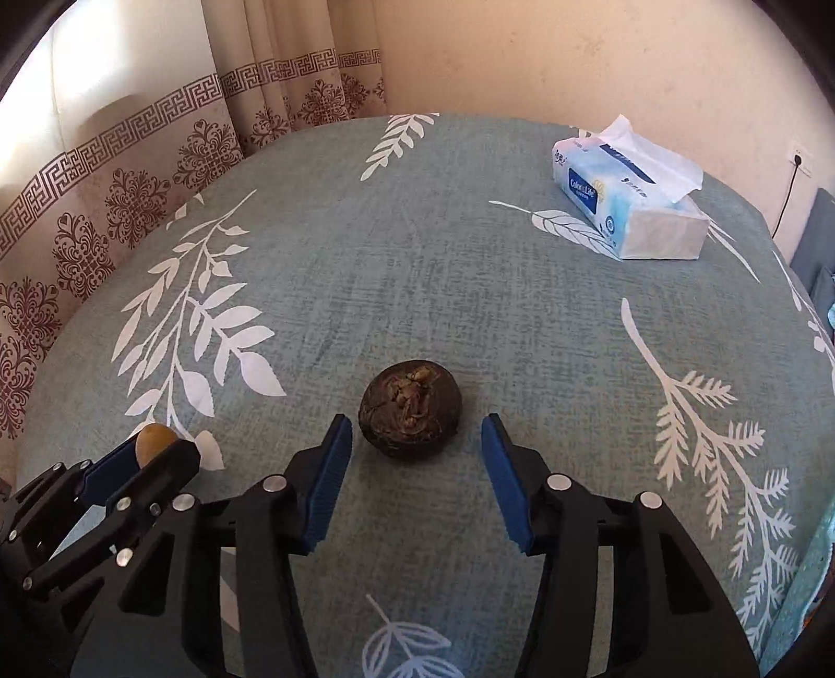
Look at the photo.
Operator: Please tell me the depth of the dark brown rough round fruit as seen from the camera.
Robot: around 11.4 cm
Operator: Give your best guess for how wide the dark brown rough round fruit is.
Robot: around 3.8 cm
